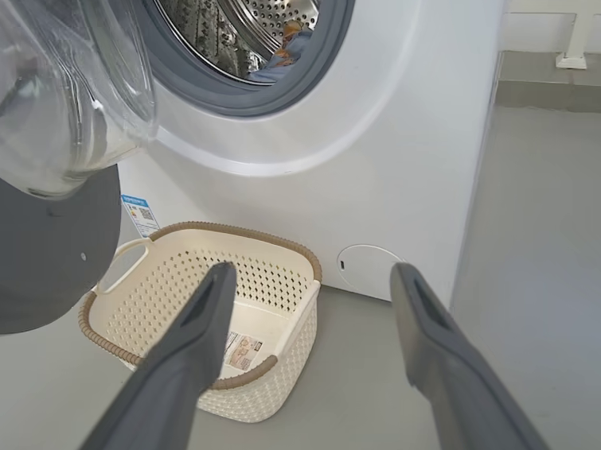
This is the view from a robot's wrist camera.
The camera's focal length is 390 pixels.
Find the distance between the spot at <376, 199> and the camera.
0.442 m

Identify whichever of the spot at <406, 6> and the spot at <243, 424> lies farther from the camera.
the spot at <243, 424>

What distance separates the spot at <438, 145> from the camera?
0.368 m

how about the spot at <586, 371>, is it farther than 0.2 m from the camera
yes

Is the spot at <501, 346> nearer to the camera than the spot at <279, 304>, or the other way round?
the spot at <501, 346>

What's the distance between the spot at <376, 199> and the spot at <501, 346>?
0.258 m

